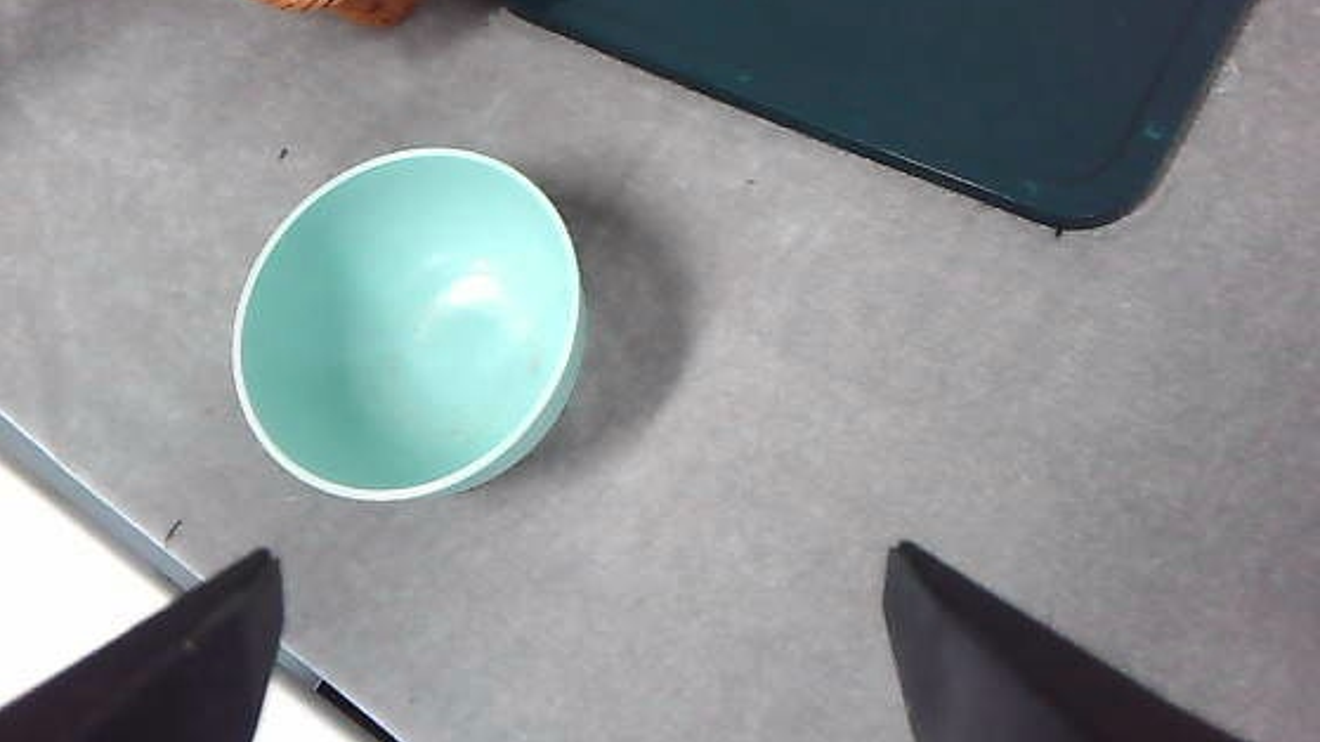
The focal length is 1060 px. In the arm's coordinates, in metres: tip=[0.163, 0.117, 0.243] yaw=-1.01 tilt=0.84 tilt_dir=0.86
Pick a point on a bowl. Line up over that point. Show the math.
Bowl: pixel (412, 324)
Where the gripper would land: (813, 721)
Offset right in the picture ≈ -0.132 m
Offset up in the picture ≈ 0.137 m
Picture right, in the arm's axes = (cos(yaw), sin(yaw)) = (cos(-1.01), sin(-1.01)) = (0.532, -0.847)
Picture up, in the arm's axes = (-sin(yaw), cos(yaw)) = (0.847, 0.532)
Move = offset right * picture right + offset up * picture up = -0.132 * (0.532, -0.847) + 0.137 * (0.847, 0.532) = (0.046, 0.185) m
Goal = tip + move = (0.163, 0.117) + (0.046, 0.185) = (0.209, 0.302) m
Distance to move = sqrt(0.046^2 + 0.185^2) = 0.191 m
Lined up already (within 0.02 m)? 0.191 >= 0.02, so no
